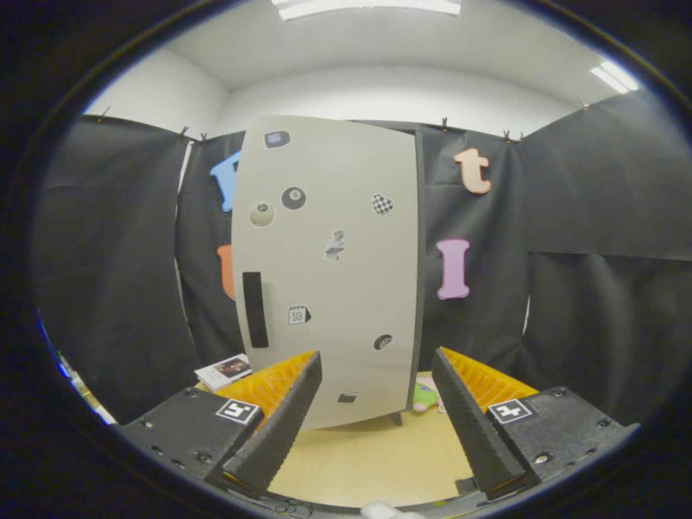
What distance separates the surface at <538, 229> from the camera (cm)?
85.3
So is the surface at <483, 226> further from the camera than 50 cm, would you say? Return a boolean.
true
Quick one: the surface at <470, 267> nearer the lens than the tall pale grey shoe cabinet? Return a boolean.
false
